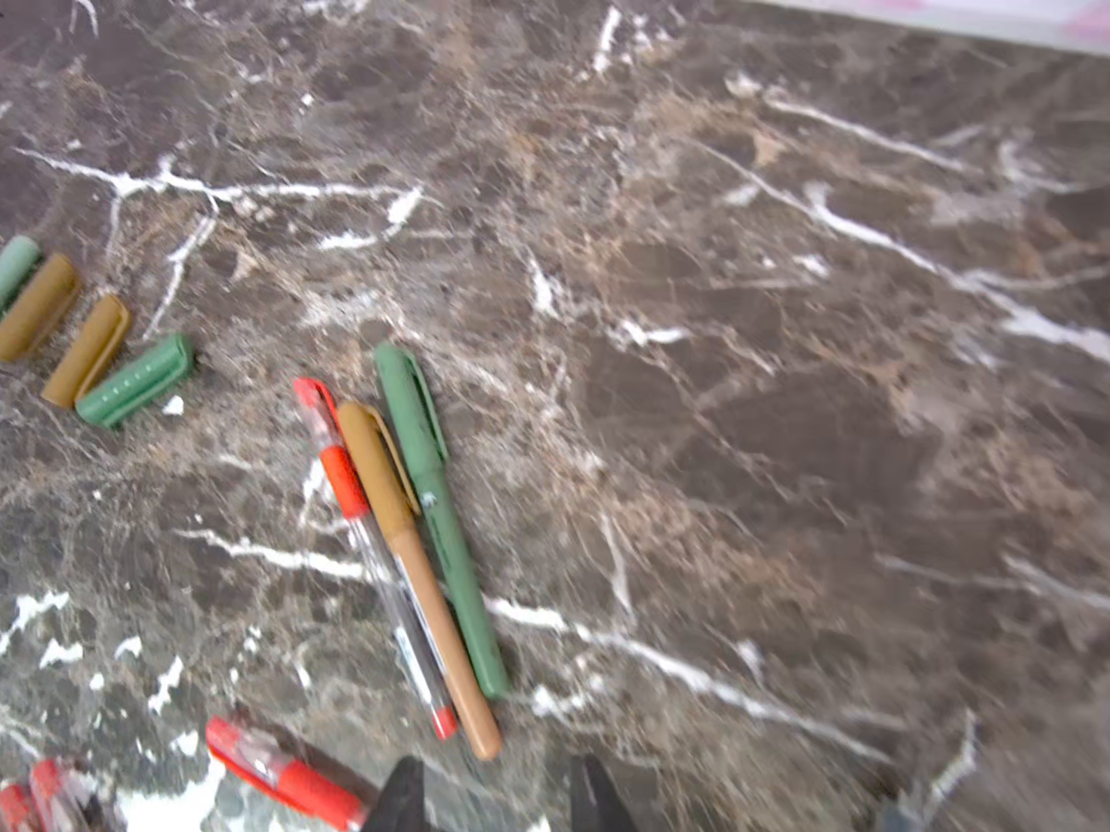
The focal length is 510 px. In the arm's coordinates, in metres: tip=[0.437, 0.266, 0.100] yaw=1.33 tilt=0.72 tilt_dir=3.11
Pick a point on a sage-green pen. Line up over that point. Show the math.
Sage-green pen: pixel (404, 385)
Where the gripper would land: (553, 670)
Gap right in the image ≈ -0.059 m
Gap up in the image ≈ 0.103 m
Image right, in the arm's axes = (cos(yaw), sin(yaw)) = (cos(1.33), sin(1.33)) = (0.238, 0.971)
Image up, in the arm's axes = (-sin(yaw), cos(yaw)) = (-0.971, 0.238)
Move = gap right * image right + gap up * image up = -0.059 * (0.238, 0.971) + 0.103 * (-0.971, 0.238) = (-0.114, -0.033) m
New position = tip + move = (0.437, 0.266) + (-0.114, -0.033) = (0.323, 0.233) m
Distance to move = sqrt((-0.114)^2 + (-0.033)^2) = 0.119 m
Lined up already (within 0.02 m)? 0.119 >= 0.02, so no
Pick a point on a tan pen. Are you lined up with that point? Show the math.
Tan pen: pixel (369, 442)
Where the gripper would land: (553, 670)
Gap right in the image ≈ -0.072 m
Gap up in the image ≈ 0.081 m
Image right, in the arm's axes = (cos(yaw), sin(yaw)) = (cos(1.33), sin(1.33)) = (0.238, 0.971)
Image up, in the arm's axes = (-sin(yaw), cos(yaw)) = (-0.971, 0.238)
Move = gap right * image right + gap up * image up = -0.072 * (0.238, 0.971) + 0.081 * (-0.971, 0.238) = (-0.096, -0.051) m
New position = tip + move = (0.437, 0.266) + (-0.096, -0.051) = (0.341, 0.215) m
Distance to move = sqrt((-0.096)^2 + (-0.051)^2) = 0.109 m
Lined up (within 0.02 m)? 0.109 >= 0.02, so no
